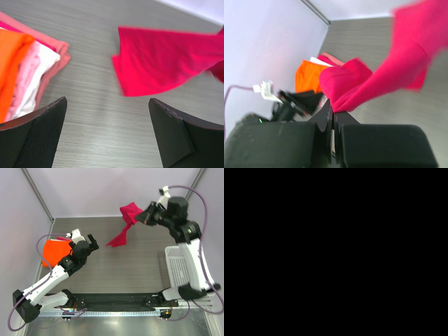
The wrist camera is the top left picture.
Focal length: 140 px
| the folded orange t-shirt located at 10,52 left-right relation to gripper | left |
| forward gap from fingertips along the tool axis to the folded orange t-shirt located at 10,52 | 0.100 meters |
